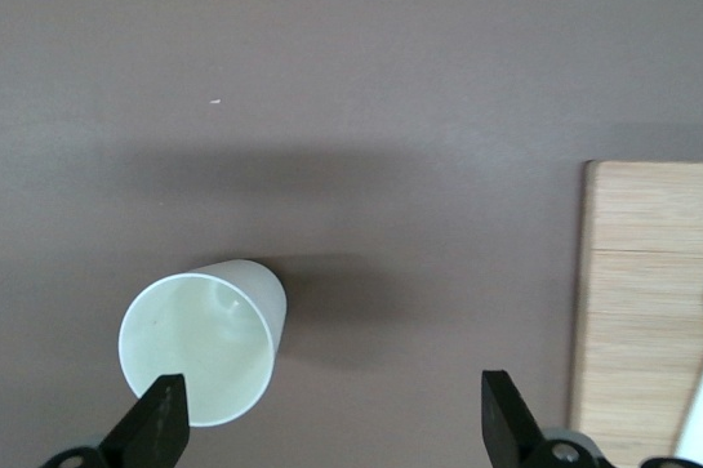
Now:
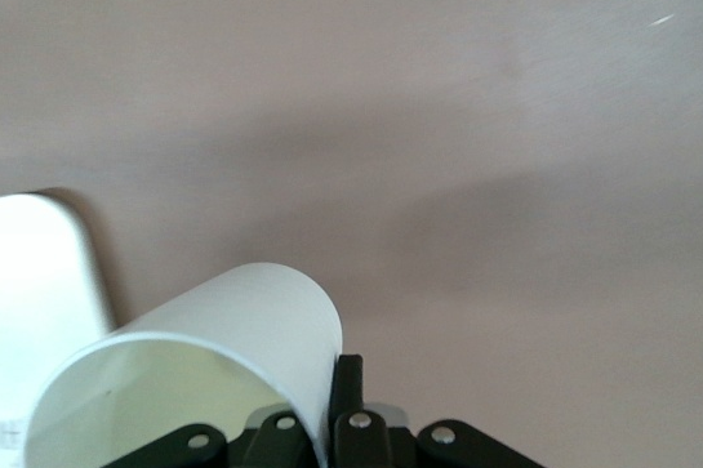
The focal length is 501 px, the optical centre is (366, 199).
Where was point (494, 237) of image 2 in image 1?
[61, 252]
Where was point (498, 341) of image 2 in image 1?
[53, 343]
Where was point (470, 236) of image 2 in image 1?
[42, 247]
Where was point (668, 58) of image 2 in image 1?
[212, 135]
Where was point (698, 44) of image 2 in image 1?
[234, 129]
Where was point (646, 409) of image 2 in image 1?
hidden
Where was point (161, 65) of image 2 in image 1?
out of view
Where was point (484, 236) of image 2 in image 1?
[53, 249]
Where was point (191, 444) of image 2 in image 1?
on the gripper
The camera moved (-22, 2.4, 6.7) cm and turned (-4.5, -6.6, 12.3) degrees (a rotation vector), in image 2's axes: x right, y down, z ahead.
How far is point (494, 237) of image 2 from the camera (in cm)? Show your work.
In image 1: (61, 252)
Lens distortion: small
With the camera's turn undone = (61, 252) rotated by (4.5, 6.6, -12.3) degrees = (150, 264)
Shift in x = 150 − 494 = -344 px
Pixels from centre = 150 − 366 = -216 px
Depth = (focal length × move right − pixels from centre × move ahead) / shift = (501 × (-22) − (-216) × 6.7) / (-344) = (-11022 − (-1447.2)) / (-344) = -9574.8 / (-344) = 27.8 cm
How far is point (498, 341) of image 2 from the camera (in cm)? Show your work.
In image 1: (53, 343)
Lens distortion: small
With the camera's turn undone = (53, 343) rotated by (4.5, 6.6, -12.3) degrees = (164, 347)
Shift in x = 164 − 498 = -334 px
Pixels from centre = 164 − 366 = -202 px
Depth = (focal length × move right − pixels from centre × move ahead) / shift = (501 × (-22) − (-202) × 6.7) / (-334) = (-11022 − (-1353.4)) / (-334) = -9668.6 / (-334) = 28.9 cm
